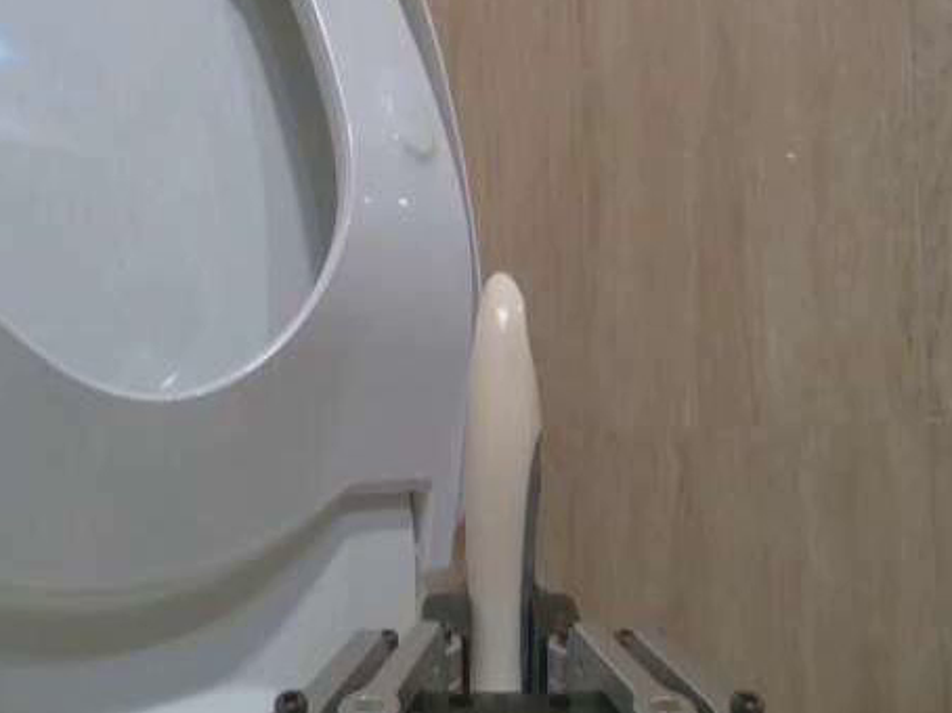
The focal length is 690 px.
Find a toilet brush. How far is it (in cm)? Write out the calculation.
Pixel: (502, 458)
Edges: (465, 481), (534, 485)
Span in pixels = √((534 - 465)² + (485 - 481)²) = 69 px
Real span ≈ 1.9 cm
Depth = focal length × real span / span in pixels = 690 × 1.9 / 69 = 19.0 cm
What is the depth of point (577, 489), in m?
0.73
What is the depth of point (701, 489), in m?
0.63
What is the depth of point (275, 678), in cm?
35.3
